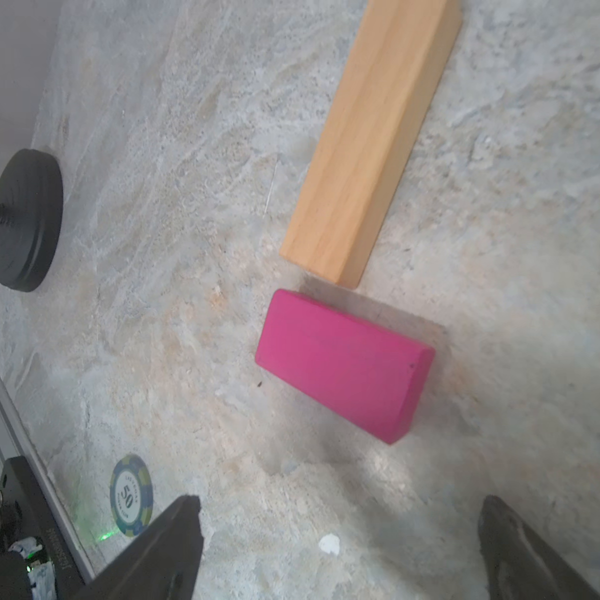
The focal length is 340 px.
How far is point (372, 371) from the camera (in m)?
0.103
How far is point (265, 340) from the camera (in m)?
0.128
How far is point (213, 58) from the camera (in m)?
0.184
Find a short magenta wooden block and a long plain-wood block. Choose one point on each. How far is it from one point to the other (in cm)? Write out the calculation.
Short magenta wooden block: at (343, 364), depth ≈ 10.9 cm
Long plain-wood block: at (372, 140), depth ≈ 10.9 cm
Offset in the image plane ≈ 6.8 cm
Depth offset = 10.9 − 10.9 = 0.0 cm
Total distance = √(offset in the image plane² + depth offset²) = √(6.8² + 0.0²) = 6.8 cm
